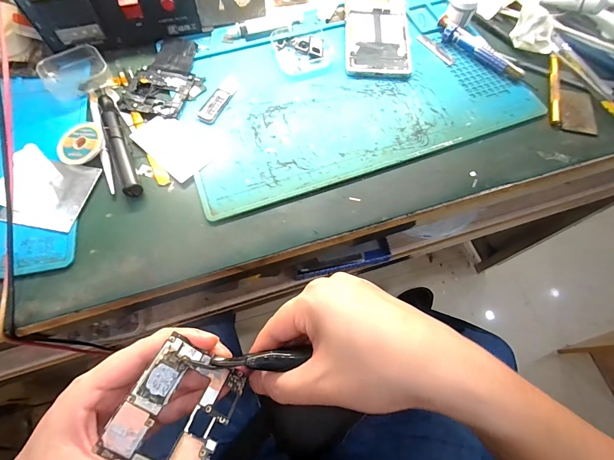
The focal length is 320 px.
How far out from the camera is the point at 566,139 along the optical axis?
34.2 cm

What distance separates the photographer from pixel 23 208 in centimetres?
28.6

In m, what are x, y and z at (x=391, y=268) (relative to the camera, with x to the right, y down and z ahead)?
(0.280, 0.128, 1.066)

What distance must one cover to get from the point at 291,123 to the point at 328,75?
8.1 centimetres

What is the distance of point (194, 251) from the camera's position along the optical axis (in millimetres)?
280

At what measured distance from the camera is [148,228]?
289 millimetres

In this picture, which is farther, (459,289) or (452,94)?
(459,289)

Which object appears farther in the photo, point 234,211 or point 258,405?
point 258,405

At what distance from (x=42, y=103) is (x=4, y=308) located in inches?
8.43

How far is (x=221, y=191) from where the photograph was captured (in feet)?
0.995

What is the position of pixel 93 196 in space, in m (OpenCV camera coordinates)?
(-0.197, -0.031, 0.297)

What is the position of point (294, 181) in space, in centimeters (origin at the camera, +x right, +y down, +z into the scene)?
(-1.2, -4.7, 31.0)

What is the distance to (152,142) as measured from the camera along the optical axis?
324 mm

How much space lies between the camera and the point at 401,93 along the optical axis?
0.361 meters

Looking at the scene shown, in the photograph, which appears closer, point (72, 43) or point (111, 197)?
point (111, 197)

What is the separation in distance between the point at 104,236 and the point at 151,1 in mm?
254

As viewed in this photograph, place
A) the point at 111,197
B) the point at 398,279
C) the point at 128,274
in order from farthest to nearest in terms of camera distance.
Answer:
the point at 398,279 → the point at 111,197 → the point at 128,274

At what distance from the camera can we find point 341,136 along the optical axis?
33.5 cm

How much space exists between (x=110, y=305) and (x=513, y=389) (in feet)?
0.950

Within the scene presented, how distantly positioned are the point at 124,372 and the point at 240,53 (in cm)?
34.5

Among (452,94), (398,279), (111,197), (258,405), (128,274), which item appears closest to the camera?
(128,274)

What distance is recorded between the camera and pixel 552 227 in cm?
78.8

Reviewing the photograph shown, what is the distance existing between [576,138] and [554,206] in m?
0.211
